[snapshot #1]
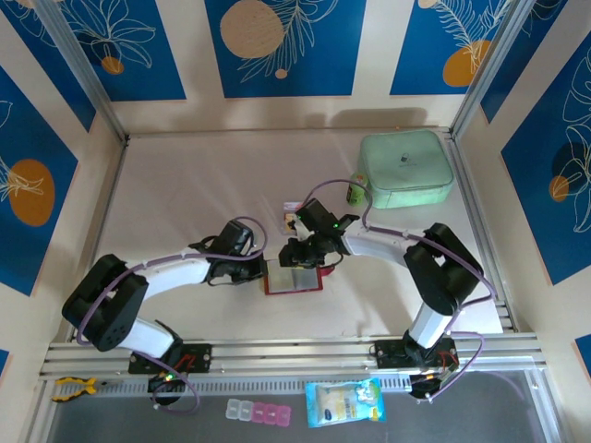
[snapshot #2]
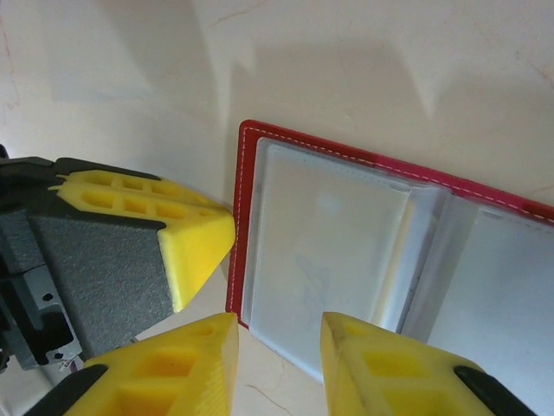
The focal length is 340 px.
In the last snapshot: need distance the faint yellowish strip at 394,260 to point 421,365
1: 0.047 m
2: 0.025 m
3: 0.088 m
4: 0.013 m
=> 1
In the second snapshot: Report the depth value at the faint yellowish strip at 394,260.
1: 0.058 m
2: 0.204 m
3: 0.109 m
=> 3
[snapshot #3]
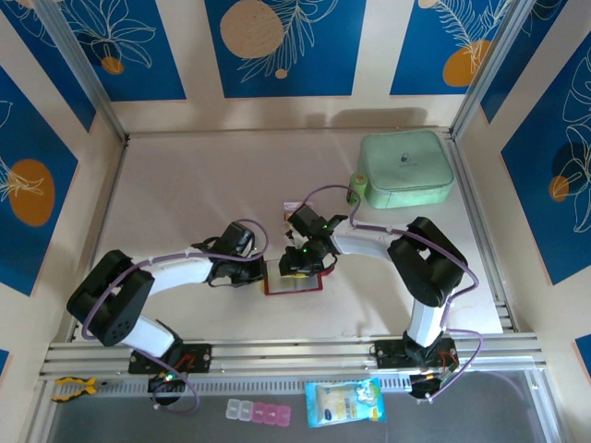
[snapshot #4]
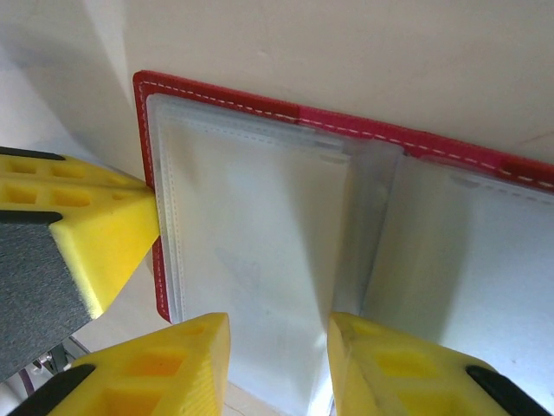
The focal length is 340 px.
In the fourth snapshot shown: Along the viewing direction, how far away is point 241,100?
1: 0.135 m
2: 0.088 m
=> 2
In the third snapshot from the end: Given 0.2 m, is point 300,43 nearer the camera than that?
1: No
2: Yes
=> 2
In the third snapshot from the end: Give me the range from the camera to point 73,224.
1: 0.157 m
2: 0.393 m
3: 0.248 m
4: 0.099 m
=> 4
